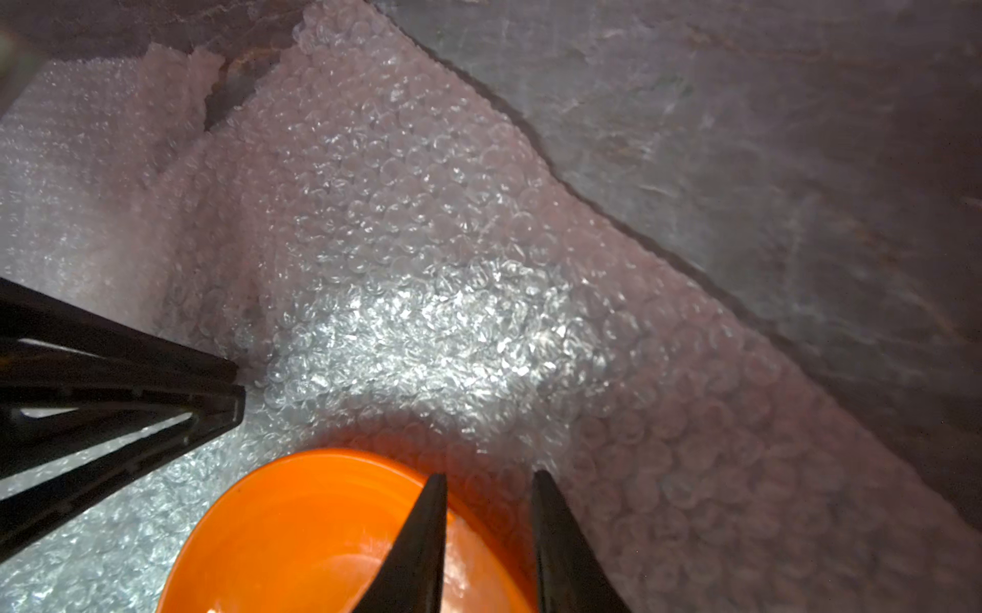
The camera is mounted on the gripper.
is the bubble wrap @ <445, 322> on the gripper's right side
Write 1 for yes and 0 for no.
0
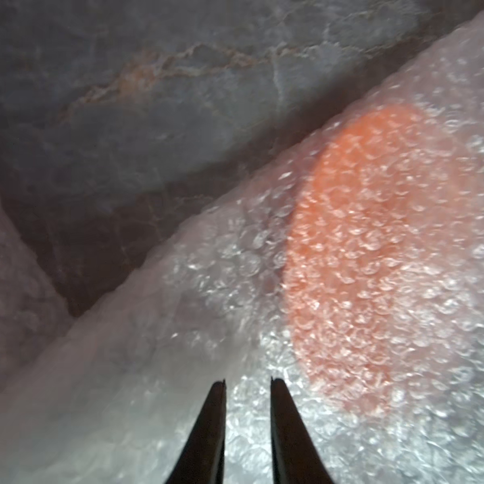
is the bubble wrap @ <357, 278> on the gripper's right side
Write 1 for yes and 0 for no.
1
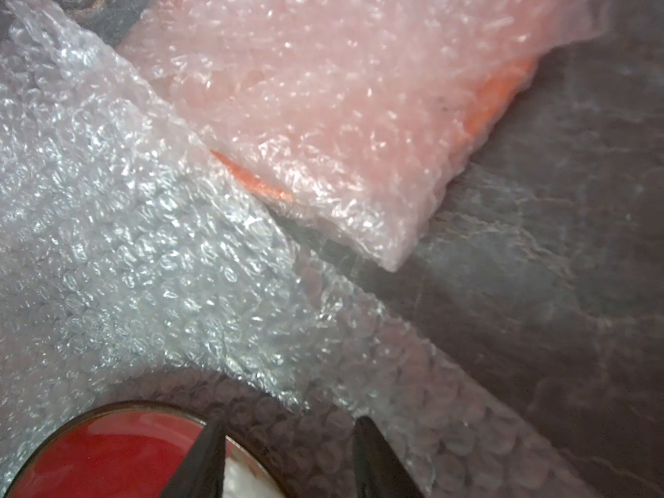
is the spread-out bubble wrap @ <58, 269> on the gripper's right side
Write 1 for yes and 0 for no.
0
